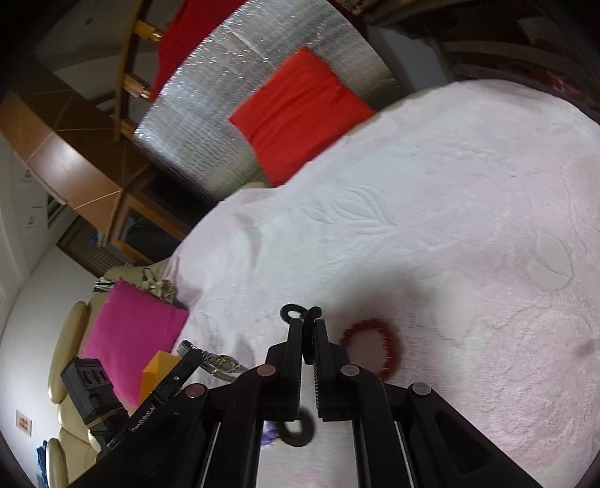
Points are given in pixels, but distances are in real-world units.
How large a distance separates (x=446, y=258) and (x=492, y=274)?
4.6 cm

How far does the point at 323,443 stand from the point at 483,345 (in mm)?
154

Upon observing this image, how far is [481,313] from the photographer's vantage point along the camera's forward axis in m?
0.13

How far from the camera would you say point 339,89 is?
54.5 centimetres

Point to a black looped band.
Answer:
(296, 314)

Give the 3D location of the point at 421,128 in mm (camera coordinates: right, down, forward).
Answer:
(192, -222, 294)

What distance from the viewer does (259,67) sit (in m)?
0.59

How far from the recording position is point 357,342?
0.20 meters

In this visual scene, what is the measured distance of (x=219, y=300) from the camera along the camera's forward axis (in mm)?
475

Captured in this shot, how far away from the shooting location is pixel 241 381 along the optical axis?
0.225 ft

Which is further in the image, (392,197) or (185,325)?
(185,325)

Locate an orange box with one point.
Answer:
(158, 375)

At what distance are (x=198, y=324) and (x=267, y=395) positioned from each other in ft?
1.57

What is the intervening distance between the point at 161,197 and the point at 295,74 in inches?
29.72

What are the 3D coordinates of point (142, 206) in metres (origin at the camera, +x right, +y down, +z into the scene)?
(-0.683, -0.247, 0.782)

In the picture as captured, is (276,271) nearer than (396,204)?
No

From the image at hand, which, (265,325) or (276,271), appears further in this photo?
(276,271)

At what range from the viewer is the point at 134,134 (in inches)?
27.75

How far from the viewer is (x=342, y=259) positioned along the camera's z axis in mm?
267
